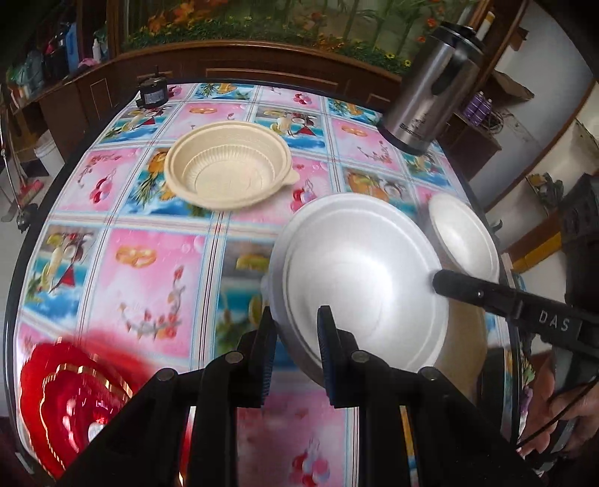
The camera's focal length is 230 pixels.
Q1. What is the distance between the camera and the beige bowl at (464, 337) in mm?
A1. 225 mm

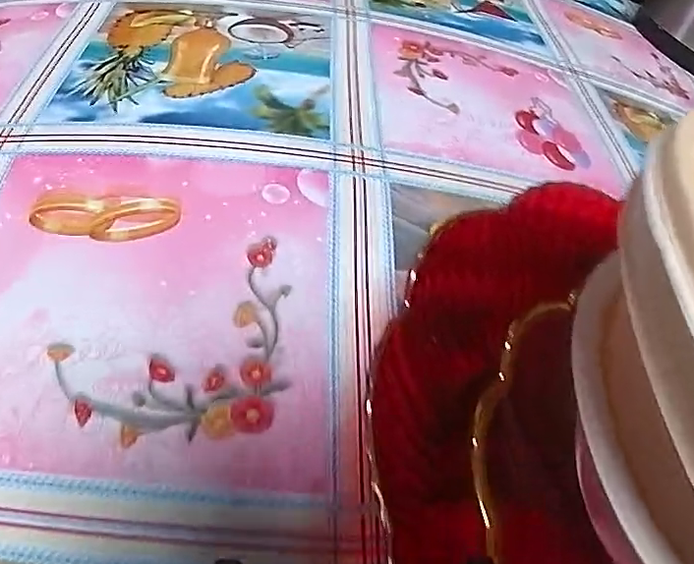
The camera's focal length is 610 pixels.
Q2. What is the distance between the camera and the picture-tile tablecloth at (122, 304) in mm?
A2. 179 mm

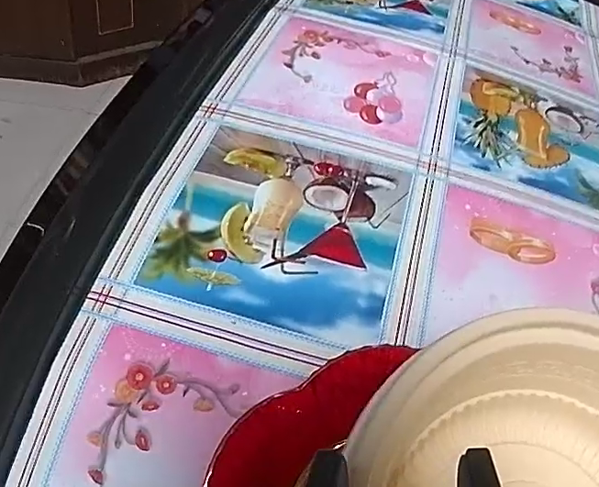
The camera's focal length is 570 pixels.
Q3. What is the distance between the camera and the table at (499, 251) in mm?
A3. 313 mm

